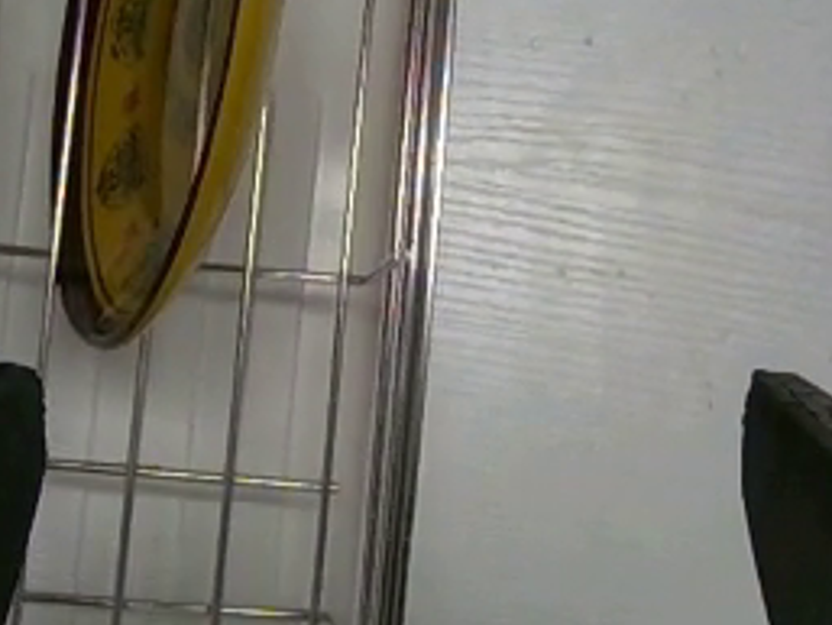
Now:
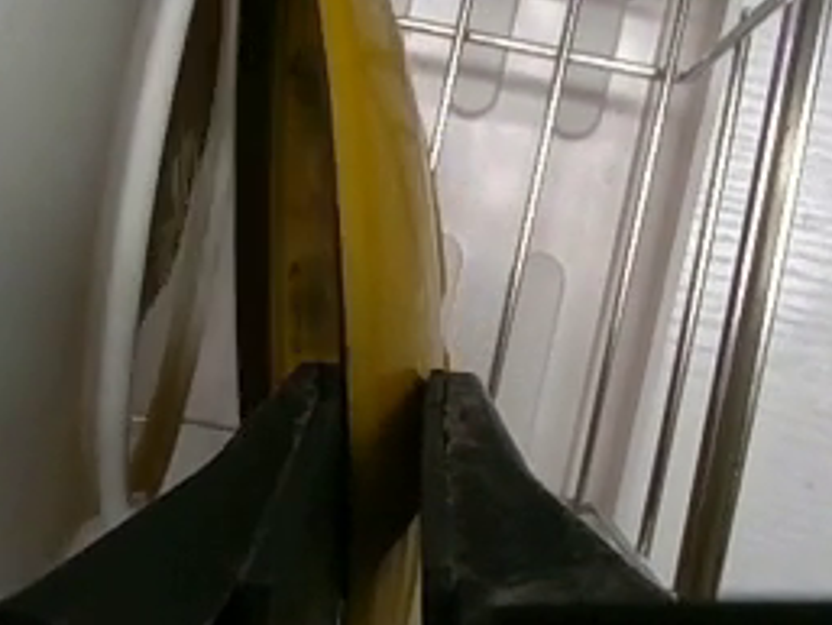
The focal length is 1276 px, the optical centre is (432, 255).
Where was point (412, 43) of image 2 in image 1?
out of view
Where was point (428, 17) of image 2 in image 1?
out of view
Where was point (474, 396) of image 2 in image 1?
on the gripper
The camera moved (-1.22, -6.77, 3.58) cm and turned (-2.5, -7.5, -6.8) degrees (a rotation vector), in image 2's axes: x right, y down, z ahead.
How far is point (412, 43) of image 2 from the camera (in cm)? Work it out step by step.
In image 1: out of view, so can't triangulate
Depth by eye ≈ 34.4 cm
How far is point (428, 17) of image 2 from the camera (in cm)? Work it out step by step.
In image 1: out of view, so can't triangulate
Depth by eye ≈ 34.5 cm
